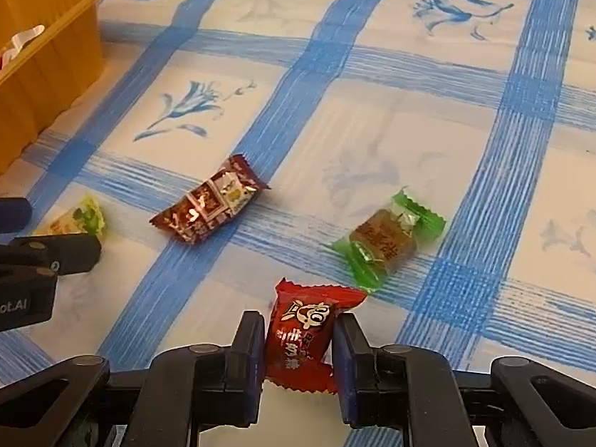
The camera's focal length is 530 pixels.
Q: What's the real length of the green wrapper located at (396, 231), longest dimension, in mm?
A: 38
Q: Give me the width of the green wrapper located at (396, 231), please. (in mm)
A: 22
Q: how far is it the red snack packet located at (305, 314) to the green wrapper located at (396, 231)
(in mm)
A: 73
